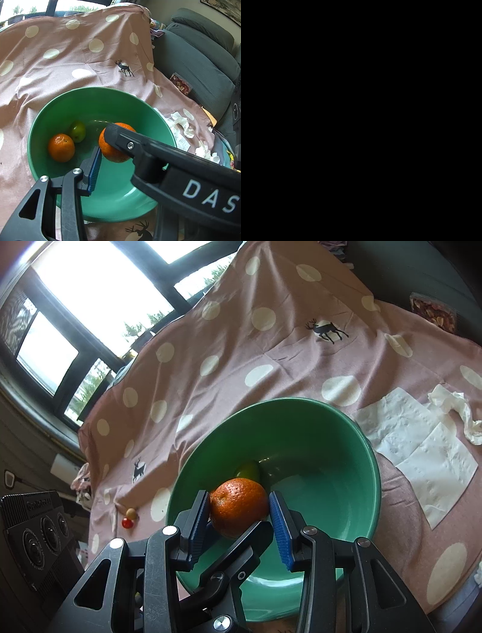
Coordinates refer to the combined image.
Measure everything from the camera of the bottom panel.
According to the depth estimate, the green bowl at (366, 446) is 10.5 centimeters from the camera.
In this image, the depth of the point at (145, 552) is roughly 6.1 centimeters.
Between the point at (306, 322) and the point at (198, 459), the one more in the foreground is the point at (198, 459).
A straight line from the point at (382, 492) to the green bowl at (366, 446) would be 8.2 centimeters long.
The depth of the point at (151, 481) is 35.2 centimeters.
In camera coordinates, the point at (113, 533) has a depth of 32.4 centimeters.
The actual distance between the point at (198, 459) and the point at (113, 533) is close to 32.1 centimeters.
